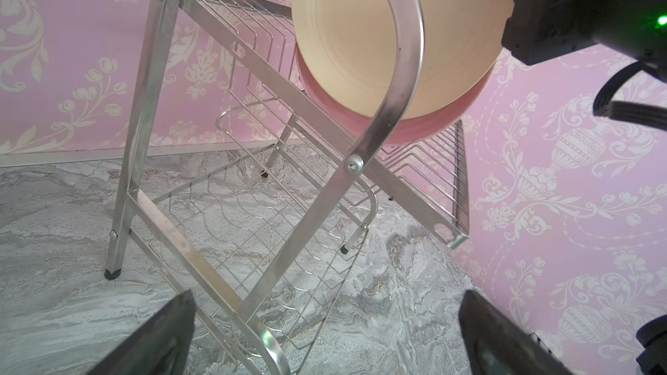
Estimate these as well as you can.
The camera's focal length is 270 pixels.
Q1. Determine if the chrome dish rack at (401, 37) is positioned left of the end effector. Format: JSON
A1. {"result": false}

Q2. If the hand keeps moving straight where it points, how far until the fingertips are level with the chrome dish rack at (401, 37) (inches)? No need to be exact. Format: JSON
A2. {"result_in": 3}

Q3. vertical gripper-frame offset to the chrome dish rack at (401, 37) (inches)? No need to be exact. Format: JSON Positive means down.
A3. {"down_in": -3}

